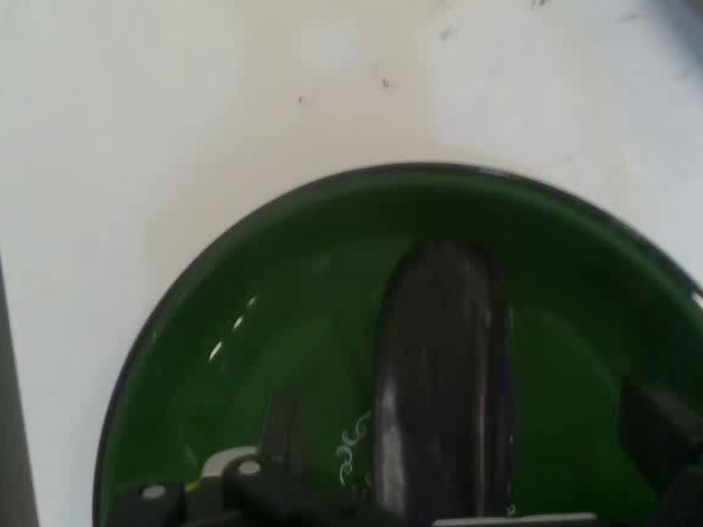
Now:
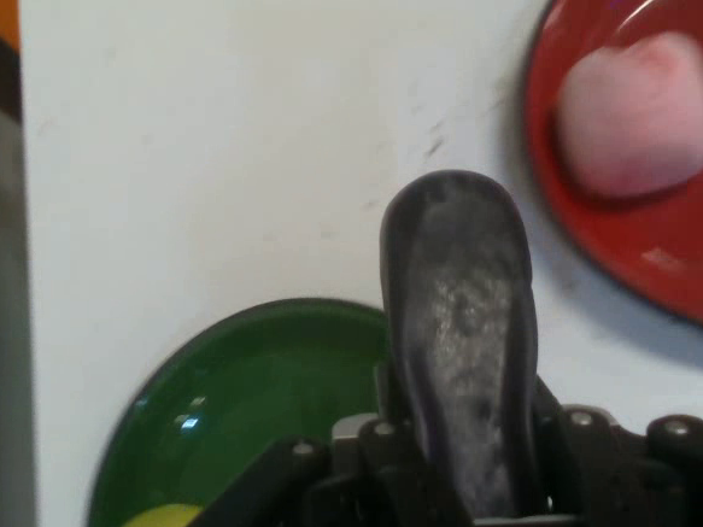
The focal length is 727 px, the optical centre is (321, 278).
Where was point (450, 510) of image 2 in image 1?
on the gripper
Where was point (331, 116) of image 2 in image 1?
out of view
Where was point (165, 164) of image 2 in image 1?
[165, 10]
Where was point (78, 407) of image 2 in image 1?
[81, 357]
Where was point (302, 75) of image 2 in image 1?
out of view
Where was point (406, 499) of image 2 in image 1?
on the gripper
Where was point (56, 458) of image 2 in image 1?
[57, 430]
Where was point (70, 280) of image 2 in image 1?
[51, 185]
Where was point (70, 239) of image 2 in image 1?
[45, 130]
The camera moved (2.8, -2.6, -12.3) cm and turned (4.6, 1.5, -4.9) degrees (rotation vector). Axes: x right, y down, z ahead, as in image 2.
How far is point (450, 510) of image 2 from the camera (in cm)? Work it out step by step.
In image 1: it moves with the camera, so can't triangulate
Depth by eye ≈ 10.4 cm
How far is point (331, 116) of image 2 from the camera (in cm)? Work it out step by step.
In image 1: out of view, so can't triangulate
Depth by eye ≈ 42.5 cm
